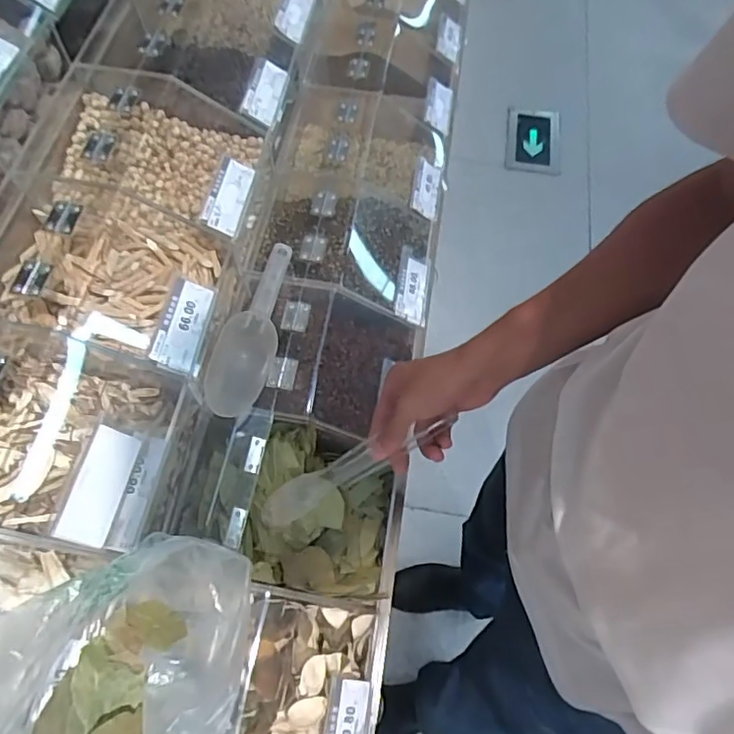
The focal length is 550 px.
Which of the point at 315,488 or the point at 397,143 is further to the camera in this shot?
the point at 397,143

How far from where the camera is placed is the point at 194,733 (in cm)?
32.0

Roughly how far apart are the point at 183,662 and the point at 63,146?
54.9 centimetres

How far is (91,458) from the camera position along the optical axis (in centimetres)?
44.6

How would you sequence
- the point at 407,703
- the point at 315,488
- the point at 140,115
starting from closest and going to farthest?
1. the point at 315,488
2. the point at 140,115
3. the point at 407,703

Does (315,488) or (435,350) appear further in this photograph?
(435,350)

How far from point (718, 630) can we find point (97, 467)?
42.7 cm

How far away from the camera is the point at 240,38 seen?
746 millimetres

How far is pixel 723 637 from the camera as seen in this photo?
0.783 ft

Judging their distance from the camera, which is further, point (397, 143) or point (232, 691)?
point (397, 143)

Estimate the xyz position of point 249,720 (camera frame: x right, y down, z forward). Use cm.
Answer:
(-10.3, 30.9, 48.3)

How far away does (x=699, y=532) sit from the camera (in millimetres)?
270

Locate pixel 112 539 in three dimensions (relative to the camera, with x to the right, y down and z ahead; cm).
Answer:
(-20.5, 14.0, 44.7)

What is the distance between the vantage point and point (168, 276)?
57.6 centimetres

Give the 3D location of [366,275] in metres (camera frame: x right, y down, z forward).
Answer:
(-0.001, -0.113, 0.686)

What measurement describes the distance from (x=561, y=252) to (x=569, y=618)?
175.0 centimetres

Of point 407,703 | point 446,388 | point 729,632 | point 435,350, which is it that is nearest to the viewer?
point 729,632

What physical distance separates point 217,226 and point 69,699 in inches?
17.04

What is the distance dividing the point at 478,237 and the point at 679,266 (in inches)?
58.09

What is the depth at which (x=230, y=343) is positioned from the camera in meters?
0.585

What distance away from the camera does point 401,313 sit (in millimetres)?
694

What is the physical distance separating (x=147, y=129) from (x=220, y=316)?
0.809 feet

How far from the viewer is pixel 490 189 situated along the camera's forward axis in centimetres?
184.2
